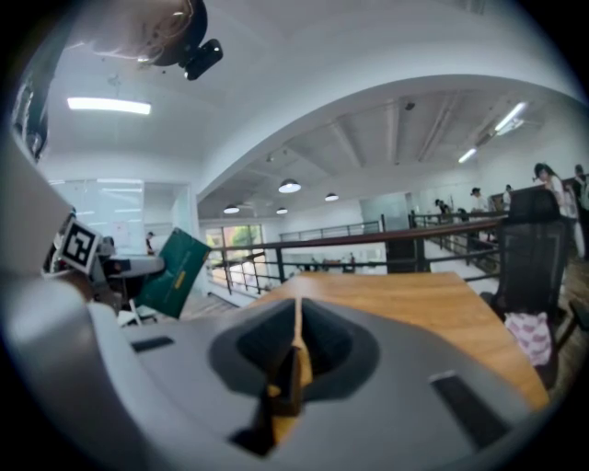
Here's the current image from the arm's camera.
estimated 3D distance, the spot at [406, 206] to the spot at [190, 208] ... 8.1 m.
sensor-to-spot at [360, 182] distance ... 6.0 m.
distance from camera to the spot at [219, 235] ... 5.8 m.
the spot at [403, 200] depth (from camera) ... 5.6 m.
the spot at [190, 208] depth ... 2.4 m.
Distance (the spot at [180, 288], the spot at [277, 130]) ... 1.6 m.
